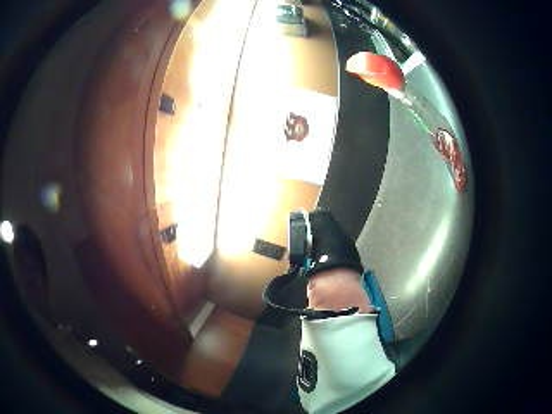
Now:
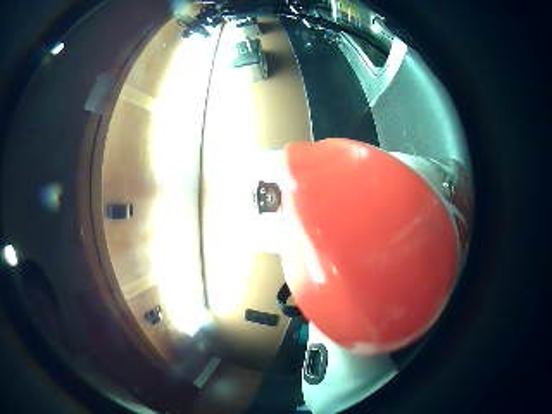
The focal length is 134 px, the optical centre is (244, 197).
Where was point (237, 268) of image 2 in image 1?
[254, 194]
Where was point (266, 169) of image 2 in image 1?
[297, 106]
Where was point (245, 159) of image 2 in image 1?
[279, 94]
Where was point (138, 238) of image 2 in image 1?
[171, 142]
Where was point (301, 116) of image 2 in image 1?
[332, 72]
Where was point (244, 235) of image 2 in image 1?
[267, 161]
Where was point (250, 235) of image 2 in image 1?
[274, 162]
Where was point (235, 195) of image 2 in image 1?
[265, 124]
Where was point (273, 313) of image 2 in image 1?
[281, 245]
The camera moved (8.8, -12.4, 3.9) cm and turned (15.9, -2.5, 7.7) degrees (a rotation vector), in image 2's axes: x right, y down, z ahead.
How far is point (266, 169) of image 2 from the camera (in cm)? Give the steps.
Match in image 1: (297, 106)
Lens distortion: too large to triangulate
Estimated depth ≈ 37.1 cm
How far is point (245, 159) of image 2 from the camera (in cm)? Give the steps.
Match in image 1: (279, 94)
Lens distortion: too large to triangulate
Estimated depth ≈ 39.7 cm
